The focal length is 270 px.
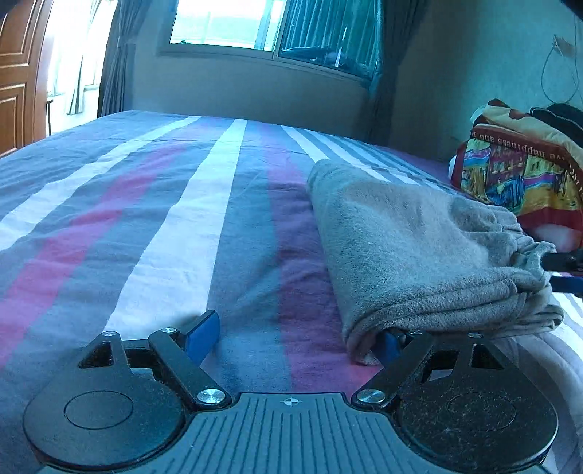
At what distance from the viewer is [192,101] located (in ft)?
4.86

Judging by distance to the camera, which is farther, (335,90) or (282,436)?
(335,90)

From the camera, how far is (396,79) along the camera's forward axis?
1575 millimetres

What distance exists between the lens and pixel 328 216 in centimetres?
20.7

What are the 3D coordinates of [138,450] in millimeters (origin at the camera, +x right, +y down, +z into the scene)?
(-32, 41, 40)

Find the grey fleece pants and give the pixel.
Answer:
(411, 248)

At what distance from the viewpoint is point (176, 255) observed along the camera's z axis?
184 millimetres

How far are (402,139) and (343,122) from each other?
0.49 meters

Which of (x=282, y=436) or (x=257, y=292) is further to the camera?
(x=257, y=292)

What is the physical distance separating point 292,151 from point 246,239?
39.9 centimetres

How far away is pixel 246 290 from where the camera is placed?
168 millimetres

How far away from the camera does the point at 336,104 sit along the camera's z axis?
5.564ft

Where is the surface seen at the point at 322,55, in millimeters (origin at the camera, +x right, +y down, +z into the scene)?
(246, -1545, 1709)

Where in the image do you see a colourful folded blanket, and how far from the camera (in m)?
[517, 175], 0.568 m

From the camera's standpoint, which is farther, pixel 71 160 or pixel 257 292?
pixel 71 160

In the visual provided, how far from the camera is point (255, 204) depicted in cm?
27.8

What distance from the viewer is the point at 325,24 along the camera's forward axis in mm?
1566

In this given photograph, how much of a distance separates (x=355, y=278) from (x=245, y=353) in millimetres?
69

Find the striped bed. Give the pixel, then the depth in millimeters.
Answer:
[164, 218], 223 millimeters

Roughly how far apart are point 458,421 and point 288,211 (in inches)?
9.71
